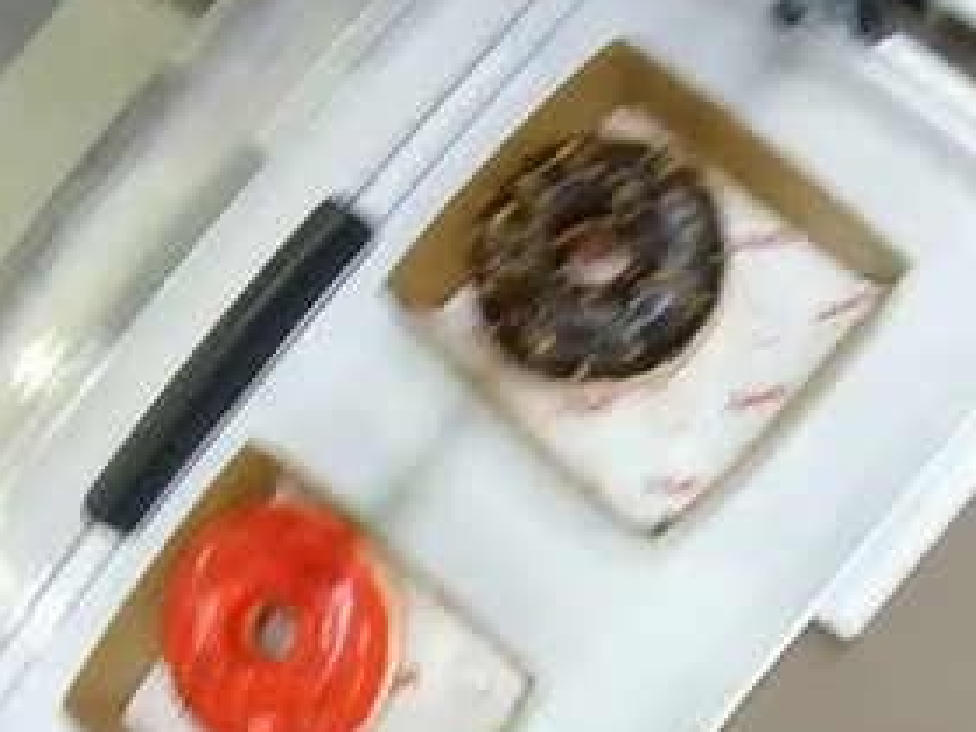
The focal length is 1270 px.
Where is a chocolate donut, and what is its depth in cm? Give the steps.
Location: (592, 257)
Edge pixels: (470, 257), (722, 257)
Size in pixels = 722 - 470 = 252 px
Actual size ≈ 8.8 cm
Distance = focal length × actual size / size in pixels = 1270 × 8.8 / 252 = 44.3 cm
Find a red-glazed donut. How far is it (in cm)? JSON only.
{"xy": [274, 614], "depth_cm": 43.5}
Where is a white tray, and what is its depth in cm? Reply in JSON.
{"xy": [648, 635], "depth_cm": 44.0}
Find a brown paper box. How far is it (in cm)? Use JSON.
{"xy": [617, 82], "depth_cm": 45.0}
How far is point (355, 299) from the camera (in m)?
0.481
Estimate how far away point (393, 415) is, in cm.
47.0
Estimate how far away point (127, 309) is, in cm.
28.6
